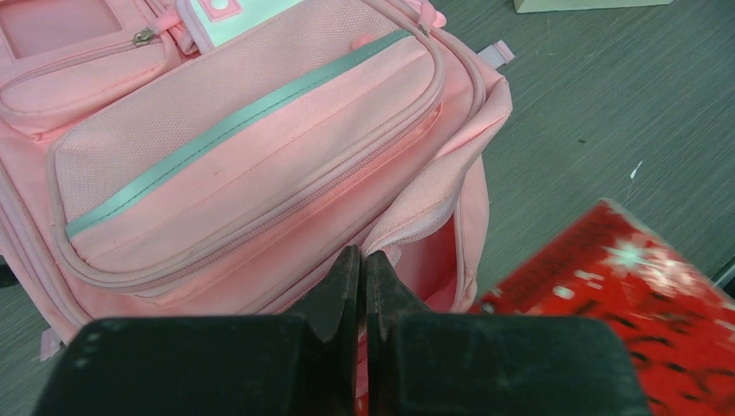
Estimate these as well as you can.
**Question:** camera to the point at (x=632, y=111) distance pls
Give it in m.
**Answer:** 0.443 m

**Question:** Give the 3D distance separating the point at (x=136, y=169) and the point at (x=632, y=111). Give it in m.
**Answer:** 0.512 m

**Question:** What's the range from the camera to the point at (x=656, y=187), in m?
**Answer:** 0.435 m

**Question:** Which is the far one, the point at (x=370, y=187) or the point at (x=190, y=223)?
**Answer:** the point at (x=370, y=187)

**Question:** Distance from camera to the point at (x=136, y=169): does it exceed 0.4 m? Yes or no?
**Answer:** no

